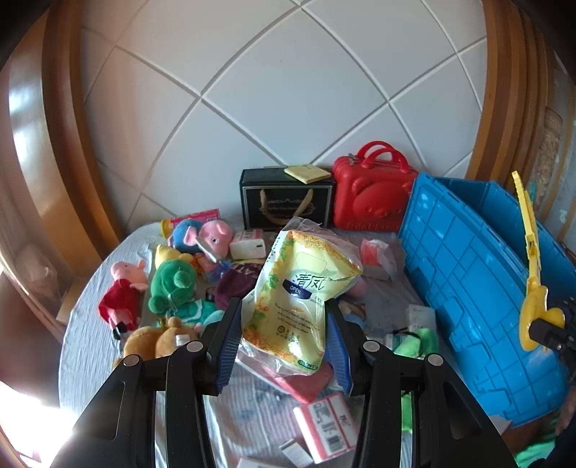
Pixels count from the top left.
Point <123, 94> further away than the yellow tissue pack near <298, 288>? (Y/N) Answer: Y
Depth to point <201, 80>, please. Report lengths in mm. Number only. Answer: 491
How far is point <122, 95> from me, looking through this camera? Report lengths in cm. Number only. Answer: 45.3
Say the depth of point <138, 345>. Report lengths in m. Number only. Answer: 0.319
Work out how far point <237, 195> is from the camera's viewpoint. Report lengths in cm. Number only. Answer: 76.8
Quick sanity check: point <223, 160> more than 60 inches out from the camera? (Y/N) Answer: N
